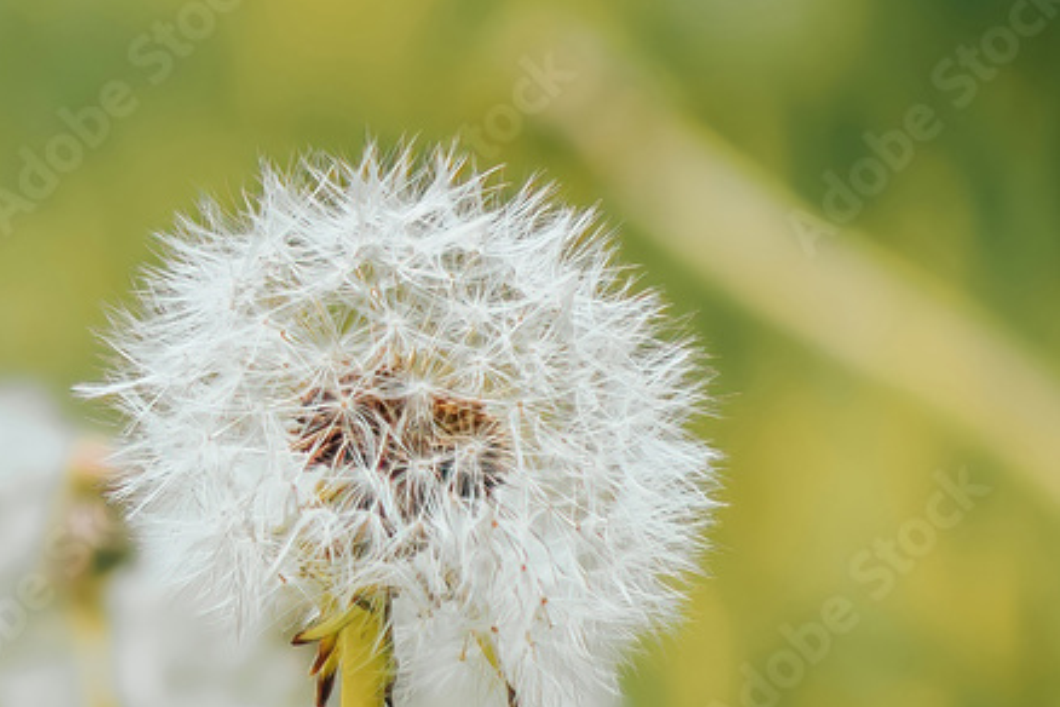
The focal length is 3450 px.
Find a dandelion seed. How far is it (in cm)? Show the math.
Pixel: (417, 427)
Edge pixels: (146, 296), (693, 562)
Apparent span = √((693 − 146)² + (562 − 296)²) = 608 px
Physical span ≈ 4.3 cm
Depth = focal length × physical span ÷ apparent span = 3450 × 4.3 ÷ 608 = 24.4 cm
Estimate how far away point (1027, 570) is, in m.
0.443
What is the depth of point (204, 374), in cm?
24.7
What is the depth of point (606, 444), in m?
0.243
